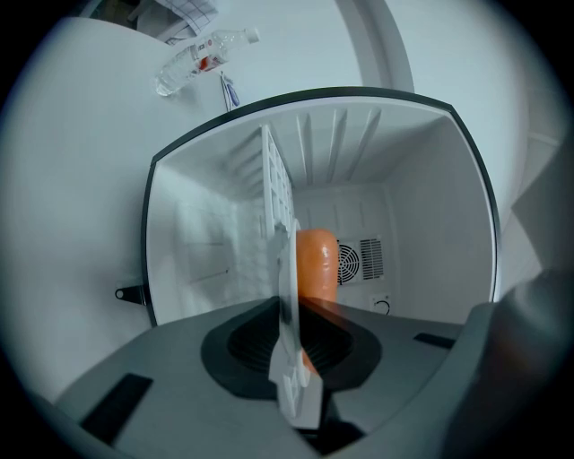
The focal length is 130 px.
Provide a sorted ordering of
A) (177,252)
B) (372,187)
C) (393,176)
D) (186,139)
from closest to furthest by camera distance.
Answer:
(186,139) < (177,252) < (393,176) < (372,187)

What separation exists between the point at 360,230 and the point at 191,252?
1.106ft

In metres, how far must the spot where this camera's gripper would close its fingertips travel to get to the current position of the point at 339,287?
0.213

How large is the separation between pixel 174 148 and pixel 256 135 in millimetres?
117

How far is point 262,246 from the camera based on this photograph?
30.7 cm

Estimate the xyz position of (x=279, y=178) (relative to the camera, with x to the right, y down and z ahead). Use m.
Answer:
(-0.010, -0.061, 0.155)

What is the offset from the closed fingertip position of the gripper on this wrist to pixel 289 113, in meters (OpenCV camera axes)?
(-0.007, -0.172, 0.003)

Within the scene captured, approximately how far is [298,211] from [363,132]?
211mm

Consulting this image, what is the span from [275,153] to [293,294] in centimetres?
15.6

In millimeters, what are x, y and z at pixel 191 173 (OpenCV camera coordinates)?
(-152, -90, 179)

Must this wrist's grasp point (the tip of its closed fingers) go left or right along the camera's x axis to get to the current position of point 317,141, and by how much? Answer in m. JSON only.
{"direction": "right", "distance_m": 0.031}

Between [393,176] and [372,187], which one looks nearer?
[393,176]

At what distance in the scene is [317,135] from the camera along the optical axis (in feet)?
0.480

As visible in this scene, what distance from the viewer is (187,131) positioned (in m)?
0.240

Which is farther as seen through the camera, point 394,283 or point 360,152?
point 394,283

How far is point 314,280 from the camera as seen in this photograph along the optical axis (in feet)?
0.353

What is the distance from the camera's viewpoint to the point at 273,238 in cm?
12.1

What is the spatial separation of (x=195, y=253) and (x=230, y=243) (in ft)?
0.327

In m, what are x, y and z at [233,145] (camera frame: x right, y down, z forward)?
(-0.067, -0.105, 0.146)

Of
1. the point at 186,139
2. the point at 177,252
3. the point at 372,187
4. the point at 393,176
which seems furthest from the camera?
the point at 372,187

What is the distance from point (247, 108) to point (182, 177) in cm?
14.6

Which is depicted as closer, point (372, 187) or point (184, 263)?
point (184, 263)

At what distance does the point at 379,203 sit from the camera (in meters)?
0.280

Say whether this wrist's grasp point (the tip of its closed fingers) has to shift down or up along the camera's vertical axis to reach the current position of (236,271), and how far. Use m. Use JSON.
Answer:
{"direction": "down", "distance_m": 0.046}

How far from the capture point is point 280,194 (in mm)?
151

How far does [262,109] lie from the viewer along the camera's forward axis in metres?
0.113

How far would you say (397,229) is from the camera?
248 mm
